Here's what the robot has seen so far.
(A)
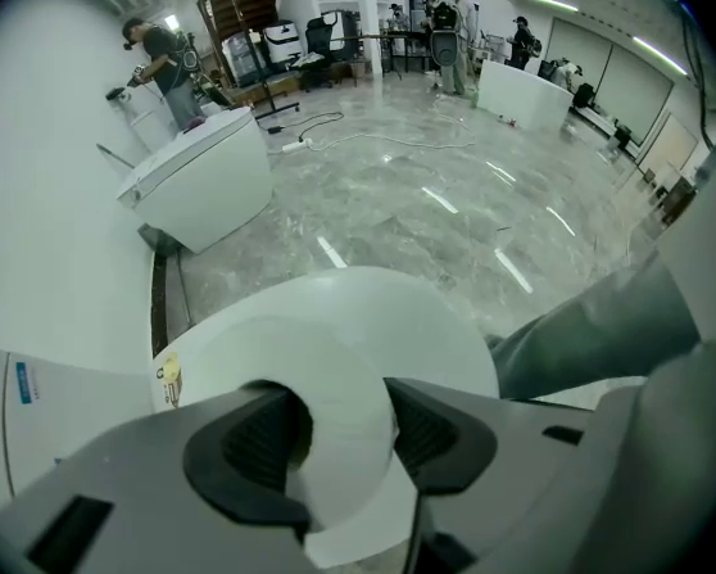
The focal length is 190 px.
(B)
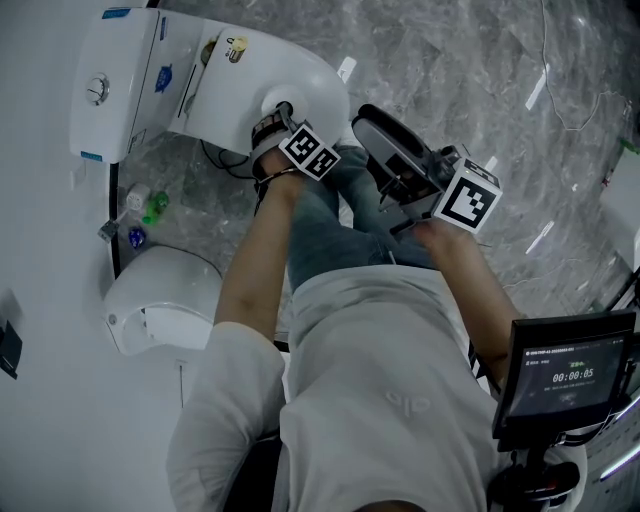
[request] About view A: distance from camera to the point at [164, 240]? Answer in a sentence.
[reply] The estimated depth of the point at [164, 240] from the camera is 77.5 cm.
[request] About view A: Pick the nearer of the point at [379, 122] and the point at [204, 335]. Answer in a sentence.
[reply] Between the point at [379, 122] and the point at [204, 335], the one that comes first in depth is the point at [204, 335].
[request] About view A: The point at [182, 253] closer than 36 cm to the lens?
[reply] no
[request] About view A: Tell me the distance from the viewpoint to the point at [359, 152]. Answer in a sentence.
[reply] The scene depth at the point at [359, 152] is 110.3 cm.
